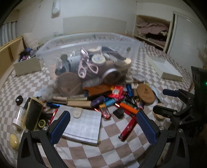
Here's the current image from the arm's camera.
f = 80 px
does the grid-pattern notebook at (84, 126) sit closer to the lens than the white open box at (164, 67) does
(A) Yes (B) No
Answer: A
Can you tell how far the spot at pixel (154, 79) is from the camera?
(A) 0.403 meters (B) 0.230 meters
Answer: A
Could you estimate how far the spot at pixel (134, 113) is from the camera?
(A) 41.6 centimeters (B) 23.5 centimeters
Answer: B
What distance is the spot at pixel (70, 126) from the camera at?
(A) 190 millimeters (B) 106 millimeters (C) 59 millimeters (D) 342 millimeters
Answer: A
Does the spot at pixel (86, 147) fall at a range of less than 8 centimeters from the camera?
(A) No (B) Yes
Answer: A
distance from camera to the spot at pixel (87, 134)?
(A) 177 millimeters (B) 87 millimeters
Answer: A
